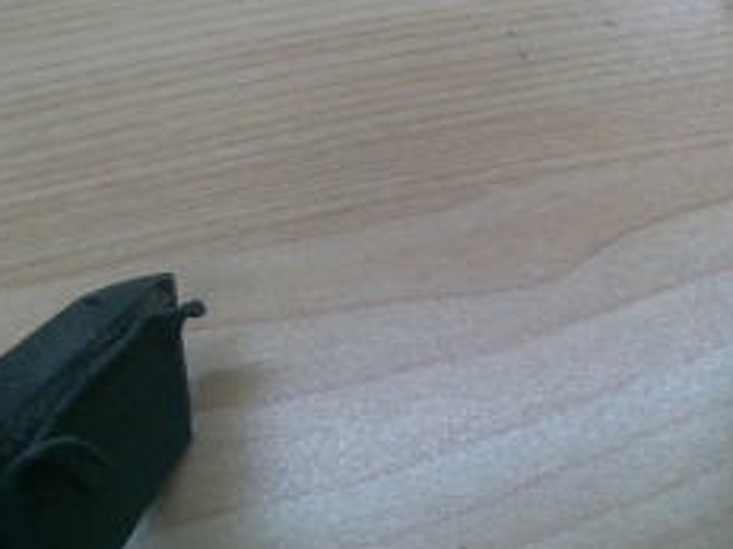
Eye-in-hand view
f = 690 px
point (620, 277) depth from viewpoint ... 10.6 cm.
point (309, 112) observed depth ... 12.5 cm.
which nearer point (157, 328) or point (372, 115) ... Point (157, 328).
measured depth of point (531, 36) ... 12.8 cm.
